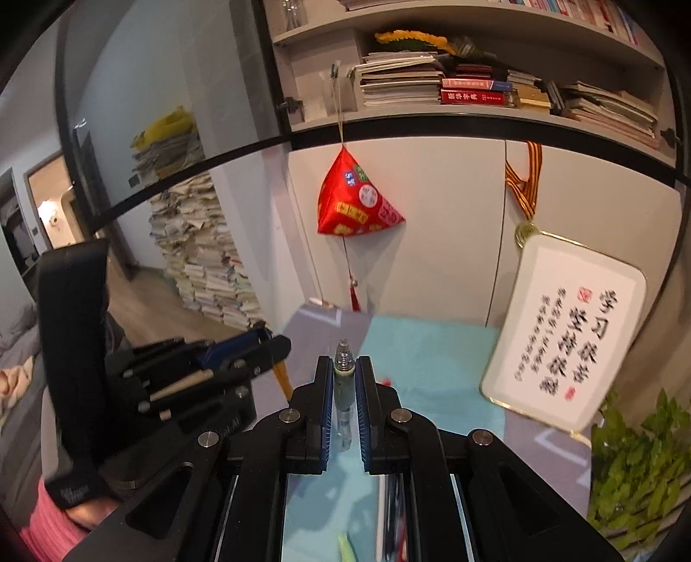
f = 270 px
Input: I need to know: is the spot at (546,333) nearer the camera than the spot at (493,438) is?
Output: no
Input: I need to know: is the spot at (198,298) nearer the camera than the spot at (439,314) is?
Output: no
Input: I need to know: is the spot at (199,256) nearer the camera than the spot at (384,431) is?
Output: no
Input: What's the z-distance of the spot at (122,301) from the camera? Round it.
Output: 204 cm
Input: how far between the spot at (384,431) and the spot at (546,333)
Round it.
Output: 31 cm
